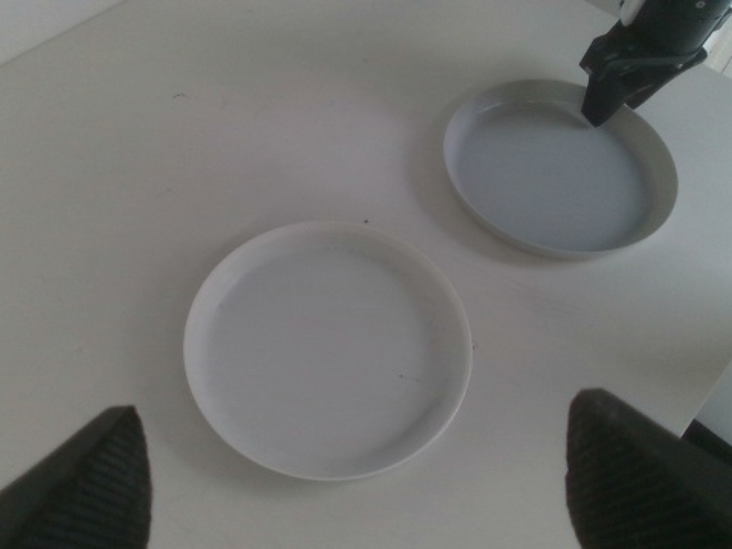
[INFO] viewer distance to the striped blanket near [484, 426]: Not visible
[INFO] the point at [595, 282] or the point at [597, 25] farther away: The point at [597, 25]
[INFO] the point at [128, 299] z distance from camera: 50.3 centimeters
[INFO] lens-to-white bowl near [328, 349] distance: 47.7 centimeters
